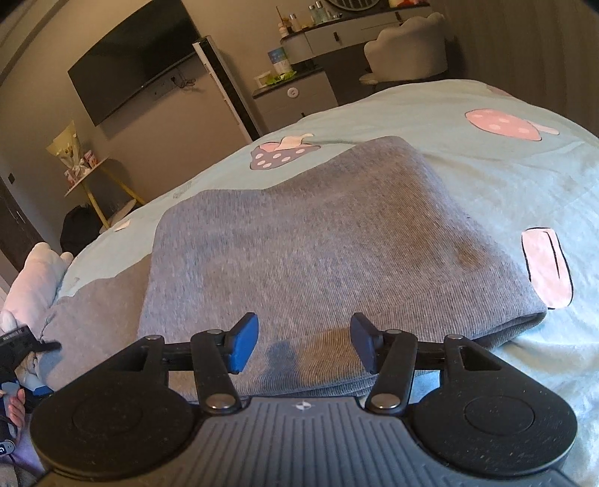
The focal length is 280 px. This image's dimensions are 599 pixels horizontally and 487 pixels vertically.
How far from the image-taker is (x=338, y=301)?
163mm

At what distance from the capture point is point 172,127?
5.360 feet

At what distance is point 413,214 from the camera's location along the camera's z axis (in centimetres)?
19.8

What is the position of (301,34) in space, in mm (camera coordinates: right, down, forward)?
(-10, -1109, 1081)

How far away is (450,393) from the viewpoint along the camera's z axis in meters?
0.056

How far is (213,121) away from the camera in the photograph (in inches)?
65.11

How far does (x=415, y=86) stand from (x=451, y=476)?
2.206 ft

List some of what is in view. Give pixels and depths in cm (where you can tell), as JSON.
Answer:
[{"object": "dark television", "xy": [131, 62], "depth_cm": 123.3}, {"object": "bed", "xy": [487, 157], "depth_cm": 24.7}, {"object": "grey cabinet", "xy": [296, 99], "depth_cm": 127.0}, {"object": "plush toy", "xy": [34, 277]}, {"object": "pale upholstered chair", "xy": [408, 47], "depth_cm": 93.2}, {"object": "pale blue bedspread", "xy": [468, 180], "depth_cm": 23.4}]

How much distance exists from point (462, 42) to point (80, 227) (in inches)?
105.71

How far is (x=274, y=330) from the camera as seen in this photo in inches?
6.44

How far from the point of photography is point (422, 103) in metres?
0.424

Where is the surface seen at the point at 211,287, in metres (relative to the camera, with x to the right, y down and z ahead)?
(-0.071, 0.024, 0.210)

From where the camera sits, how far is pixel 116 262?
44.5 centimetres

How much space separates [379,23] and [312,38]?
1.238 feet

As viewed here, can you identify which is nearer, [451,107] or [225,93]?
[451,107]

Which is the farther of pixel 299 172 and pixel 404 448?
pixel 299 172

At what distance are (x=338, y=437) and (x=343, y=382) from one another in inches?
3.10

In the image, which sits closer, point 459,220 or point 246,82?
point 459,220
